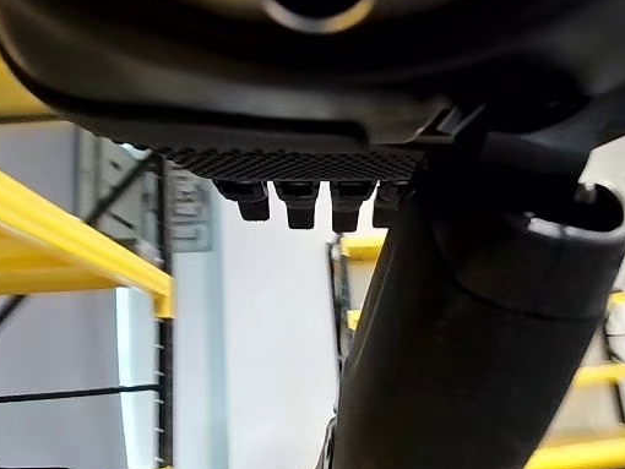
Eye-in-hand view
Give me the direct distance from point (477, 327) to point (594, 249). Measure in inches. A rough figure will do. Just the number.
1
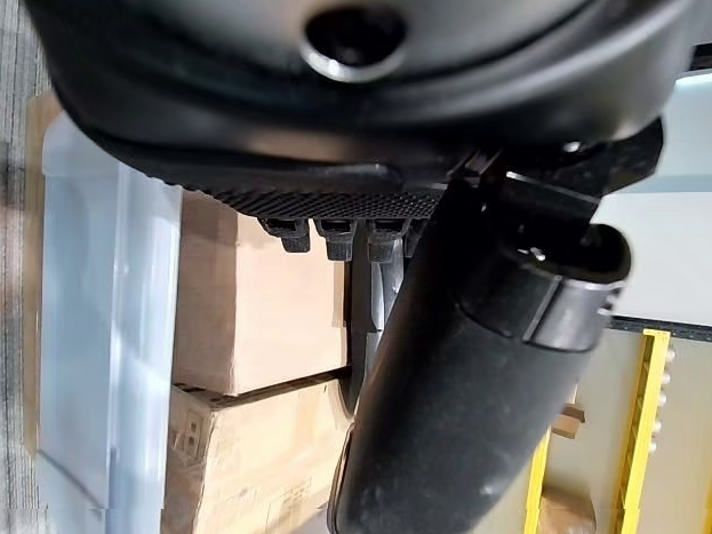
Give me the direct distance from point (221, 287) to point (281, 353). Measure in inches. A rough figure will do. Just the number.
4
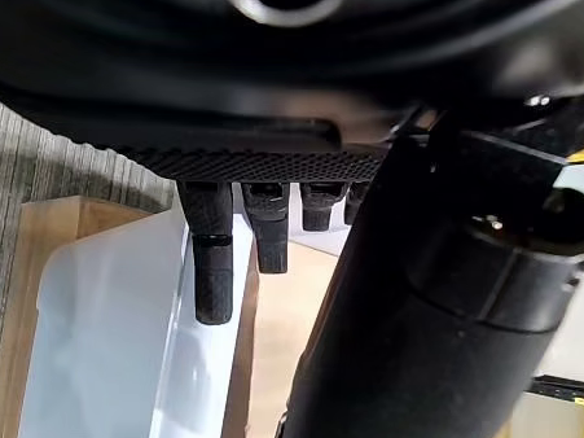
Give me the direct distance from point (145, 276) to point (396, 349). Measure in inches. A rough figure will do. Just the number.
6
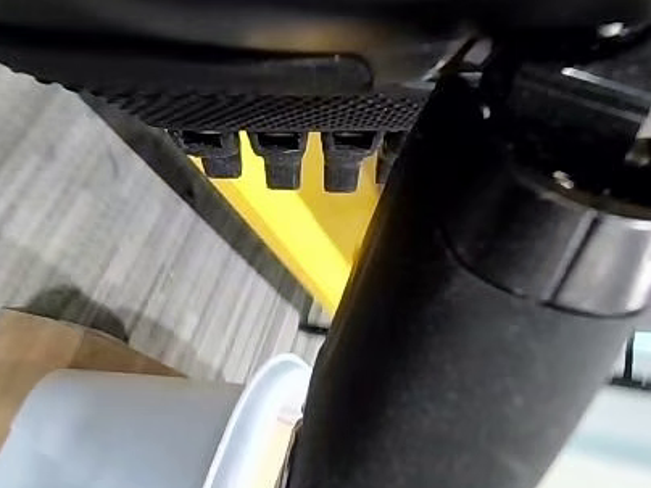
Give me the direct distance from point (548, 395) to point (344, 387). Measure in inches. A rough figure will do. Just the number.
1
